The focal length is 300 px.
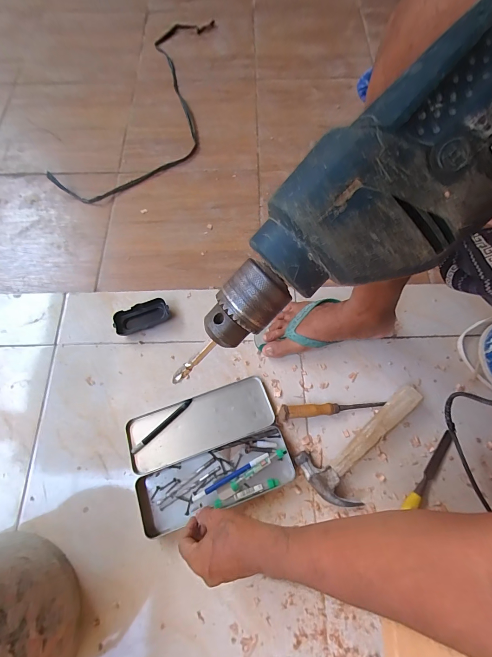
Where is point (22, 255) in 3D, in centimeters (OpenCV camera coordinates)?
(-56.9, -18.5, 76.8)

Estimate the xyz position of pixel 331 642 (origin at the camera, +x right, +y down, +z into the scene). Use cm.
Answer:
(12.7, 46.7, 44.9)

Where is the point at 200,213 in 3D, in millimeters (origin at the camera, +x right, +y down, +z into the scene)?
(-120, -301, 793)

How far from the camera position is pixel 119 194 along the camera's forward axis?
82.3 cm

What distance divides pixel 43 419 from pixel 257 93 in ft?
3.511

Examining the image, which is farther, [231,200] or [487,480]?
[231,200]

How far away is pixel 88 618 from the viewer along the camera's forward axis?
457 mm

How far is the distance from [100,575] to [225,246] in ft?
2.232

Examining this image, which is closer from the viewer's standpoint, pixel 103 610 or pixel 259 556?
pixel 259 556

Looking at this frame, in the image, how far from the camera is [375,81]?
0.241 m

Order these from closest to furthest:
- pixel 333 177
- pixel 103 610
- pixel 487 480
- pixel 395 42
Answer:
pixel 333 177
pixel 395 42
pixel 103 610
pixel 487 480

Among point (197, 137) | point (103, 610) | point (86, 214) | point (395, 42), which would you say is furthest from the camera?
point (197, 137)

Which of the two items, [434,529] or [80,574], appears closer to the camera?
[434,529]

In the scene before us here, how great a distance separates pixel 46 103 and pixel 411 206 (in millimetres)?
1335

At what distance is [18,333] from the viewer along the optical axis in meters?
0.645

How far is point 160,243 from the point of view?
0.766 metres

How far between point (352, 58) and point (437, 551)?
4.354 ft

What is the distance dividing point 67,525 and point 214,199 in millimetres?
768

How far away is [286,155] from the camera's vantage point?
0.857 meters

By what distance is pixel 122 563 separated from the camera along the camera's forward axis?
483 mm

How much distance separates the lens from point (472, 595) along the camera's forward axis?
0.223m

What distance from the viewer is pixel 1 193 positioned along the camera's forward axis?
0.841m

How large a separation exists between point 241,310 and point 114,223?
76.6cm
